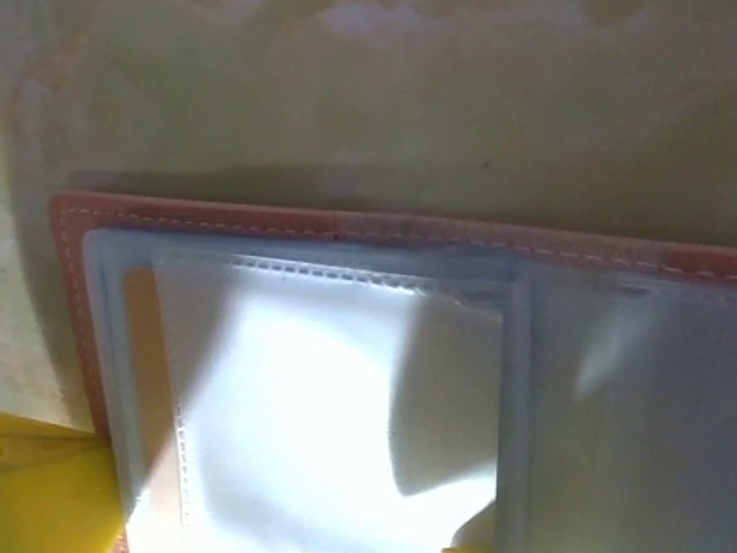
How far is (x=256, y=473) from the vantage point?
0.361 ft

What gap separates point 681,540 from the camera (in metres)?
0.085

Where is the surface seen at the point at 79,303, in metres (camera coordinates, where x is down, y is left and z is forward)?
(0.005, 0.055, 0.128)

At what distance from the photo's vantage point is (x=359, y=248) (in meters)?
0.094

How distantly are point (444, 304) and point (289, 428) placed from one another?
0.034 meters

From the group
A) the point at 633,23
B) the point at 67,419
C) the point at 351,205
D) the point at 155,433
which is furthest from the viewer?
the point at 67,419

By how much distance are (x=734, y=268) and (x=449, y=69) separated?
1.65 inches

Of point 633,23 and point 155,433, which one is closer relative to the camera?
point 633,23

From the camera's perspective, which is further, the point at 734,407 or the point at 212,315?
the point at 212,315

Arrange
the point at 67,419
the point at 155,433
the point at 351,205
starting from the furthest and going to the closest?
the point at 67,419 → the point at 155,433 → the point at 351,205

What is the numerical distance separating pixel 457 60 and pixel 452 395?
4.4cm

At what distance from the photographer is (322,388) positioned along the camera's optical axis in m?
0.100

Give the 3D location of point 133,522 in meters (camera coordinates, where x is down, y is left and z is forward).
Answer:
(0.048, 0.046, 0.127)

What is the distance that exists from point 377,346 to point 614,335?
0.032m

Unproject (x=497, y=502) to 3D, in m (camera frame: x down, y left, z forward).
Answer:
(0.032, -0.018, 0.093)

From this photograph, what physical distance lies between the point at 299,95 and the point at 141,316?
1.82 inches

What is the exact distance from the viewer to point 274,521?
111 mm

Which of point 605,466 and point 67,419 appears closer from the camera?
point 605,466

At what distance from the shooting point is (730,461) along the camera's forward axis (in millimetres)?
80

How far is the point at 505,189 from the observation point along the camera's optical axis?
0.087 m

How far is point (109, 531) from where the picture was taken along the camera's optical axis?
122mm

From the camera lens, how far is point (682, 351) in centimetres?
8.0
